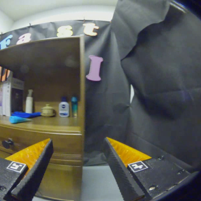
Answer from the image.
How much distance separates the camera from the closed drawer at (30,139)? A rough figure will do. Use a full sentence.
In this image, the depth of the closed drawer at (30,139) is roughly 276 millimetres.
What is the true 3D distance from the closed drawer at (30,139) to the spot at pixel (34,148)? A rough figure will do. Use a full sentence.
The distance separating the closed drawer at (30,139) and the spot at pixel (34,148) is roughly 249 millimetres.
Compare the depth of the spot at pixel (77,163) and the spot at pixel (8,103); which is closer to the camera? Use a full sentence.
Between the spot at pixel (77,163) and the spot at pixel (8,103), the one that comes first in depth is the spot at pixel (77,163).
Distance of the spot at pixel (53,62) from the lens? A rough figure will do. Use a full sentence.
In this image, the depth of the spot at pixel (53,62) is roughly 541 millimetres.
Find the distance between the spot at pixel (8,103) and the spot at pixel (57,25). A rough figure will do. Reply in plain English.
Straight-line distance, the spot at pixel (8,103) to the spot at pixel (57,25): 1239 millimetres.
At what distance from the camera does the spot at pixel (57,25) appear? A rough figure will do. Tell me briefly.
The spot at pixel (57,25) sits 934 millimetres from the camera.
